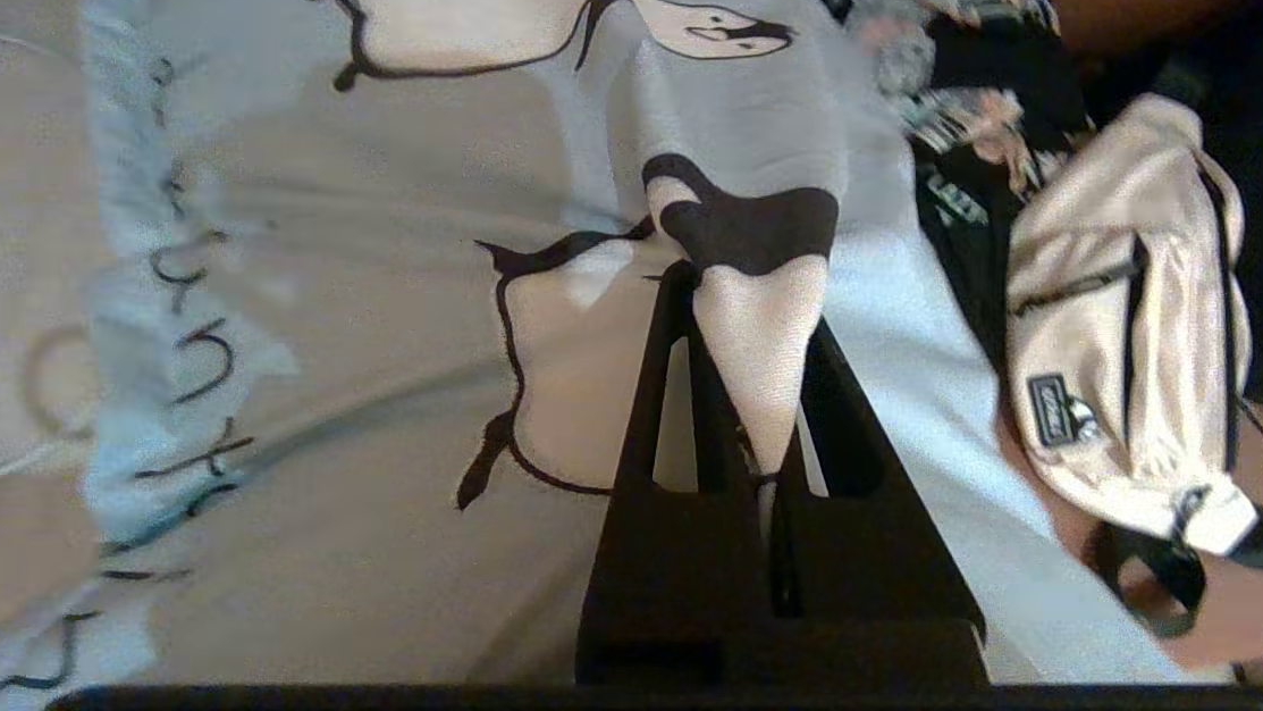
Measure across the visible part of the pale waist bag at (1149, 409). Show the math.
Physical size: about 34.2 cm
Edge pixels: (1092, 141), (1194, 617)
Apparent size = sqrt((1194 - 1092)^2 + (617 - 141)^2) = 487 px
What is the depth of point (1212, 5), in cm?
51.6
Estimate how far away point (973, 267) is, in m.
0.49
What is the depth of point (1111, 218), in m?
0.46
